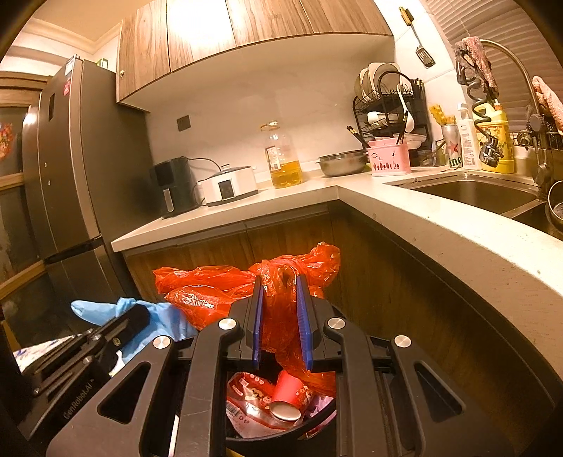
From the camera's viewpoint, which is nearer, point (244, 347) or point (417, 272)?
point (244, 347)

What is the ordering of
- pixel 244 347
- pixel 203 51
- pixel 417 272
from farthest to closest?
1. pixel 203 51
2. pixel 417 272
3. pixel 244 347

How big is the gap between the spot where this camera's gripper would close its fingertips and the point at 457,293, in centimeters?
23.4

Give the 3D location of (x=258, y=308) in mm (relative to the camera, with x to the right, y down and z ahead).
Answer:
(-9, 34, 90)

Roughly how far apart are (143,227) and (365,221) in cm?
100.8

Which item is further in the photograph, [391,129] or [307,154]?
[307,154]

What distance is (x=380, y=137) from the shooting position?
3.045 feet

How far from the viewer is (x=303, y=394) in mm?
255

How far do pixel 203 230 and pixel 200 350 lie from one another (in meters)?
0.745

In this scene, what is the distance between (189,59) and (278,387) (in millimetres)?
1247

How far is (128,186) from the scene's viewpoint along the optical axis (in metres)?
0.942

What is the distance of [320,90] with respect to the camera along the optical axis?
110.3cm

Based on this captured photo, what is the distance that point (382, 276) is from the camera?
0.485 m

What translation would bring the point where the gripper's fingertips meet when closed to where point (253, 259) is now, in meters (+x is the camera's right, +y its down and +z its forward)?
(-0.098, 0.070, 0.661)

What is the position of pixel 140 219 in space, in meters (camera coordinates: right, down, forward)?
(-0.767, -0.060, 1.024)

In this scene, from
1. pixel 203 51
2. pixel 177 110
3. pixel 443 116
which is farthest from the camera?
pixel 177 110

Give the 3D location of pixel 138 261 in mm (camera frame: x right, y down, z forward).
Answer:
(-620, 136, 805)

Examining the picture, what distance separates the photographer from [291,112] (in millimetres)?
1149

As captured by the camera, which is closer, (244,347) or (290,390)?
(244,347)

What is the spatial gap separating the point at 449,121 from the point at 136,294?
1.553m

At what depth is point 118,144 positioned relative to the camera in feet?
2.813

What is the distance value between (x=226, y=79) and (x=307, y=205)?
0.988m

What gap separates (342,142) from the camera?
1193 millimetres

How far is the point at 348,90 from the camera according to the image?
3.588ft

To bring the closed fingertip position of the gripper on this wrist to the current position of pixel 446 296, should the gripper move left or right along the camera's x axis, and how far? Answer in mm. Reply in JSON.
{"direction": "right", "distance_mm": 226}

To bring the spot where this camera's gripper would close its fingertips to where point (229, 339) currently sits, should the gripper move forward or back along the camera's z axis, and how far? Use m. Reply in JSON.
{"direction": "back", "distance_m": 0.057}

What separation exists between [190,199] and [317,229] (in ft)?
2.363
